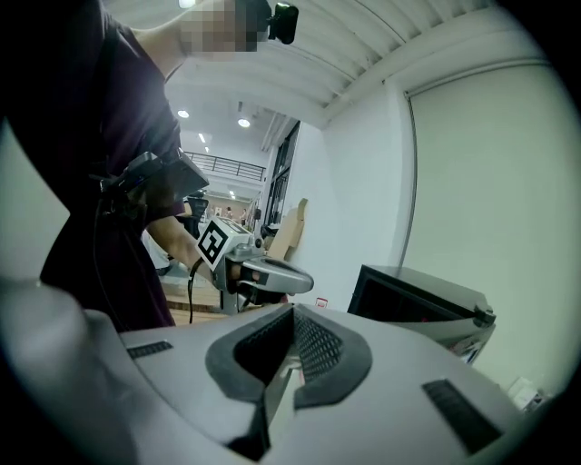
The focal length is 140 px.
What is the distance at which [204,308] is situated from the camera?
123.9 centimetres

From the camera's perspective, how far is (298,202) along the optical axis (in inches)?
92.52

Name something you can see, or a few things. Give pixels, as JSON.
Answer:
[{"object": "fridge", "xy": [418, 303]}]

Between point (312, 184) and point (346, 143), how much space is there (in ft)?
2.449

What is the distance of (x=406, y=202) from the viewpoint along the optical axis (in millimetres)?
761

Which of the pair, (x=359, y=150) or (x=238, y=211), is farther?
(x=238, y=211)

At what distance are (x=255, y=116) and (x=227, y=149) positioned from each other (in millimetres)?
1807

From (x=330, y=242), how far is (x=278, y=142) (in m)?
4.987

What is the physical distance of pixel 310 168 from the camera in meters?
2.053

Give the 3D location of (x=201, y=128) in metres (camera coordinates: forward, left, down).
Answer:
(4.203, 3.830, -4.456)

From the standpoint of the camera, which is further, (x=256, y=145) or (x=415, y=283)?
(x=256, y=145)

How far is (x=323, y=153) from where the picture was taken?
1.725 metres

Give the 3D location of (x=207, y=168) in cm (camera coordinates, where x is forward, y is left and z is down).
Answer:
(503.7, 371.8, -291.5)

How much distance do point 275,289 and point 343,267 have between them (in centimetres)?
112.6

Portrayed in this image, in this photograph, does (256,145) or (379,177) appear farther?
(256,145)

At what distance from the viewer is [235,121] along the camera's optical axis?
4618 millimetres

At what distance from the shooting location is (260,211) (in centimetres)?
549.2

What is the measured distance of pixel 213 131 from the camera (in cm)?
445.9
